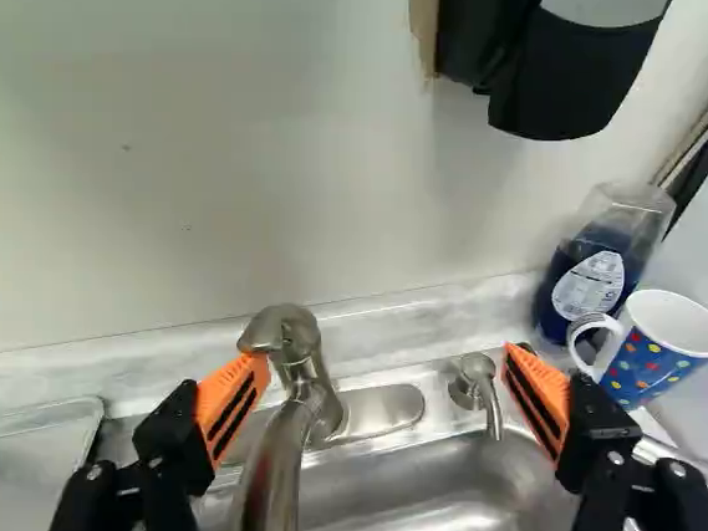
The surface at (475, 95) and the surface at (636, 29): which of them is farther from the lens?

The surface at (475, 95).

Tell me whether the surface at (375, 392) is closer to the camera than the surface at (574, 26). Reply YES or NO.

NO.

Less than 48 cm between the lens and the surface at (363, 13)? Reply YES or NO.

YES.

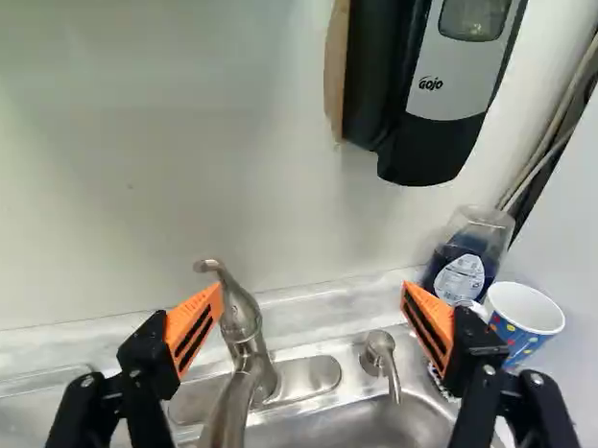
The surface at (567, 312) and the surface at (347, 45): which of them is farther from the lens?

The surface at (567, 312).

Tell me whether the surface at (343, 83) is closer to the camera than the surface at (294, 389). Reply YES or NO.

YES.

Less than 30 cm between the lens and the surface at (213, 58)? Reply YES or NO.

YES.

